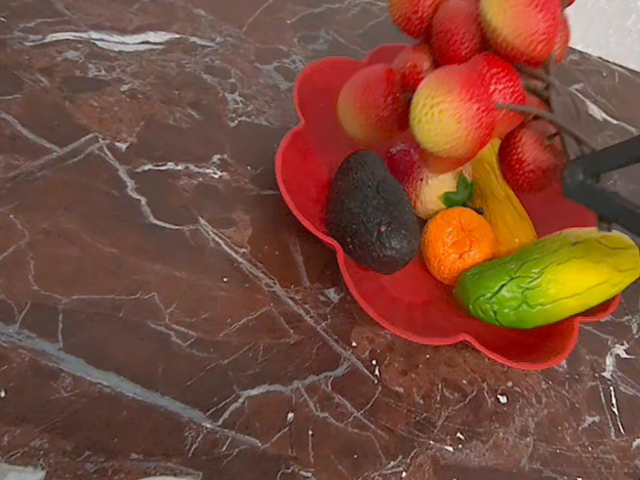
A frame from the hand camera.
1. Is pixel 420,296 more distant from the camera than 21 centimetres? Answer in JSON.
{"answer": true}
2. Depth comparison between the mango seen at 551,276 and pixel 636,69: which is farther? Answer in JSON.
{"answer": "pixel 636,69"}
3. Is the separation between the fruit bowl seen at 513,343 and the camera under 80 centimetres? Answer in JSON.
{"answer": true}
